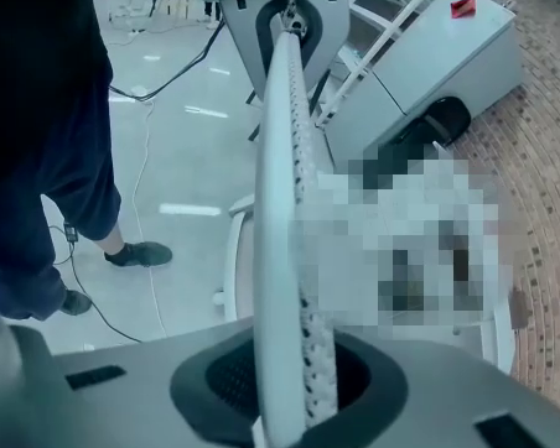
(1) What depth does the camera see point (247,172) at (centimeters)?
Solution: 106.9 centimeters
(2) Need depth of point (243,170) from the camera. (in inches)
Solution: 42.0 inches
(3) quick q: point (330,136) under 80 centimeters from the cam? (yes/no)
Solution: no
